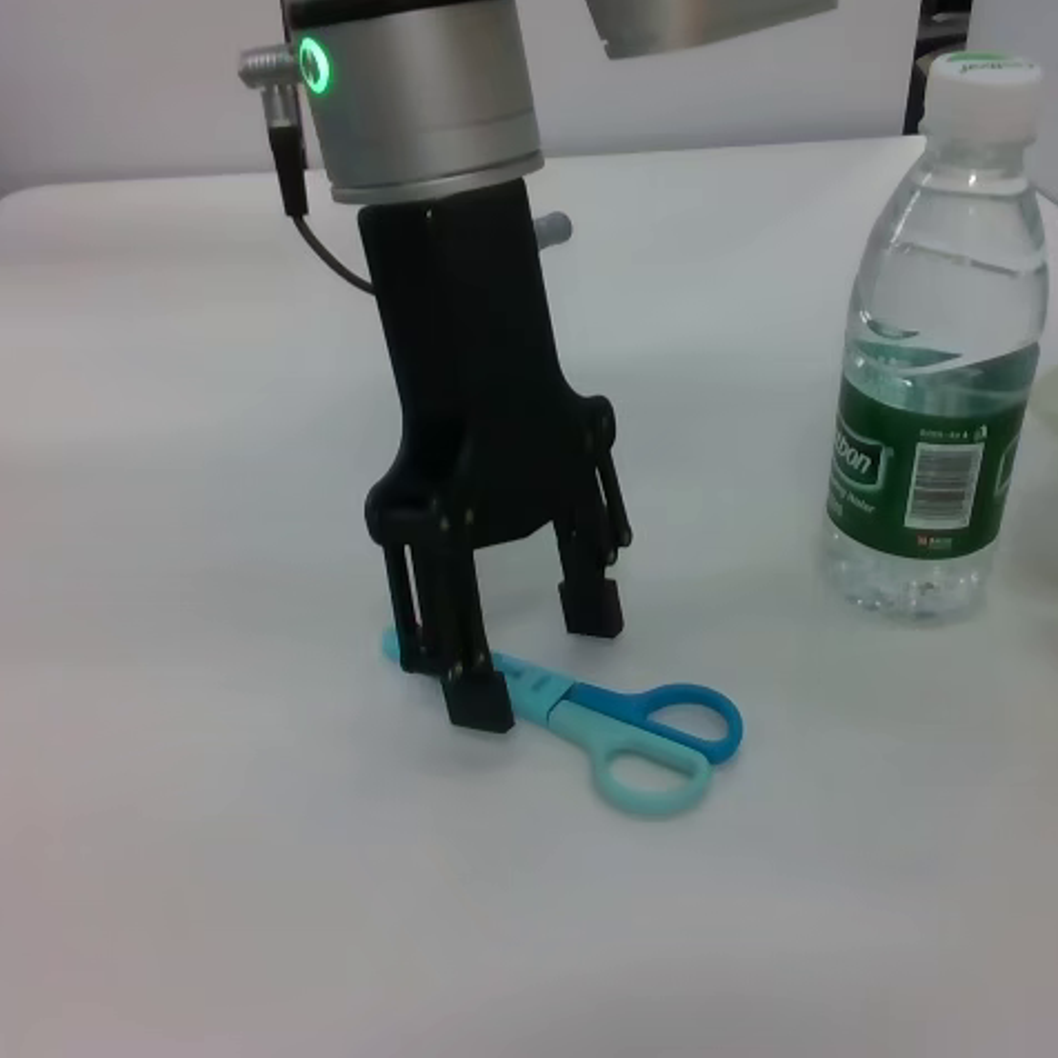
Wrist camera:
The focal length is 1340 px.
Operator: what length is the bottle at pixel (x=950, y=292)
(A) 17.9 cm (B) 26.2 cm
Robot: (A) 17.9 cm
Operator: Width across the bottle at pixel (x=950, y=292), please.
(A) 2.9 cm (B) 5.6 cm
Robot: (B) 5.6 cm
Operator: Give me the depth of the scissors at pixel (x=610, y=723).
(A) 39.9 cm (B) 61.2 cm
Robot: (A) 39.9 cm
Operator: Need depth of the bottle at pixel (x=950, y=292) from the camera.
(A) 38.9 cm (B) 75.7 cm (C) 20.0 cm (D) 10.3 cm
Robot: (A) 38.9 cm
